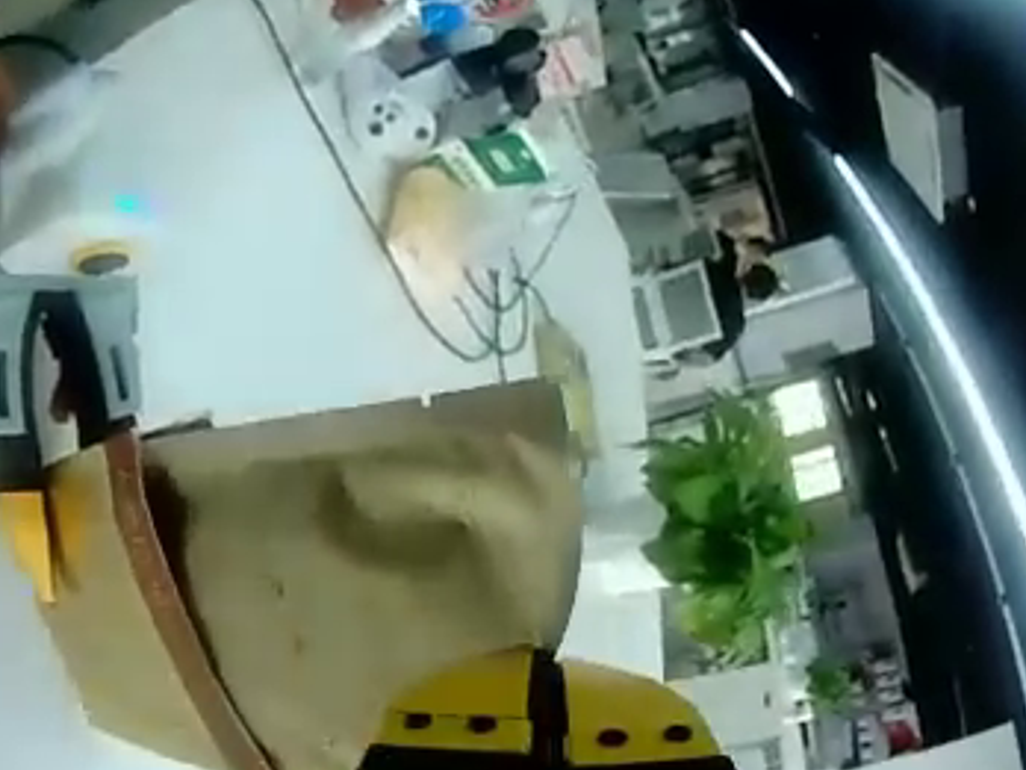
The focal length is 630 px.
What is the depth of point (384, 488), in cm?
12.4
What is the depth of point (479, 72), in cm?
95.5
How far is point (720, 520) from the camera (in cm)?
75.9
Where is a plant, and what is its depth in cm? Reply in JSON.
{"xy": [732, 535], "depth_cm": 76.0}
